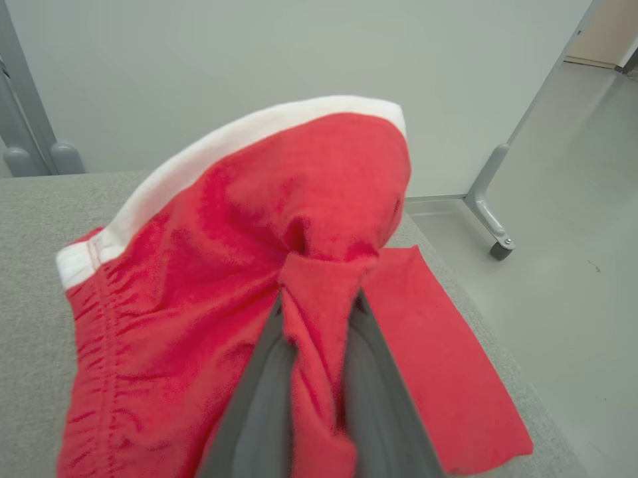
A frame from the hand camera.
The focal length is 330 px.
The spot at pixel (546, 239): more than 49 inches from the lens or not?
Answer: no
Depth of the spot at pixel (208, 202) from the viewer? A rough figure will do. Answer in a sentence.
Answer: From the look of it, the spot at pixel (208, 202) is 5 inches from the camera.
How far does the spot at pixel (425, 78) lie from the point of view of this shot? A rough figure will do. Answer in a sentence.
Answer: The depth of the spot at pixel (425, 78) is 26 inches.
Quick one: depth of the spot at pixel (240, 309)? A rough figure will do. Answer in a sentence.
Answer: The depth at the spot at pixel (240, 309) is 4 inches.
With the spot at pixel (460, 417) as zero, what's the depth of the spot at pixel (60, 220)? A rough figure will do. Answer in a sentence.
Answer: The distance from the camera to the spot at pixel (60, 220) minus the distance to the spot at pixel (460, 417) comes out to 2 inches.
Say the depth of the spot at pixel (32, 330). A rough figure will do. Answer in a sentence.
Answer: The depth of the spot at pixel (32, 330) is 7 inches.
